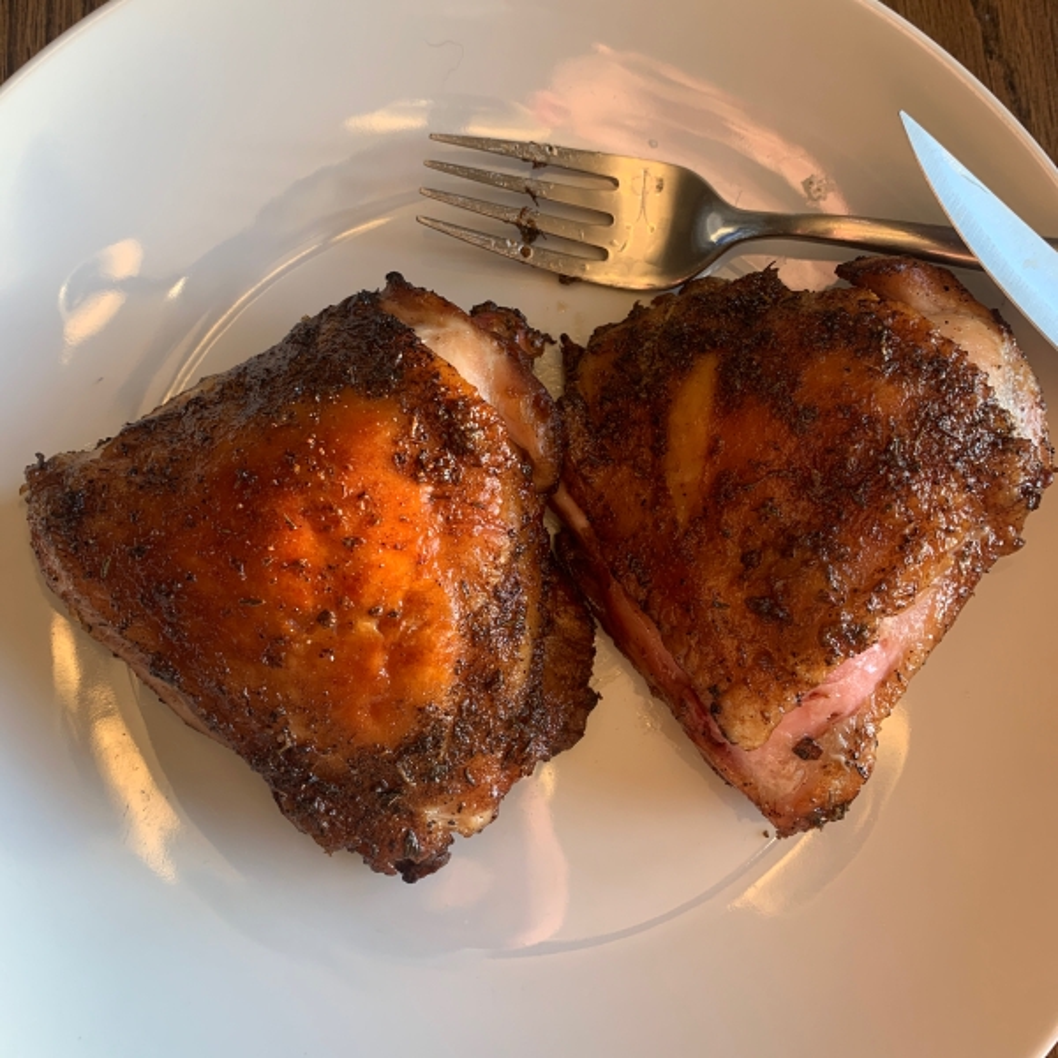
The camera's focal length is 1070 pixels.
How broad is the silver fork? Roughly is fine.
26 mm
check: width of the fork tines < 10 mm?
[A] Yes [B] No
B
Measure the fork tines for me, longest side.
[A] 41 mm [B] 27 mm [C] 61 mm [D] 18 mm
A
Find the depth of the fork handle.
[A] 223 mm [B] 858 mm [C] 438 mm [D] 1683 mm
A
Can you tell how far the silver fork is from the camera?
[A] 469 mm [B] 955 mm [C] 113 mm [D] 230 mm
D
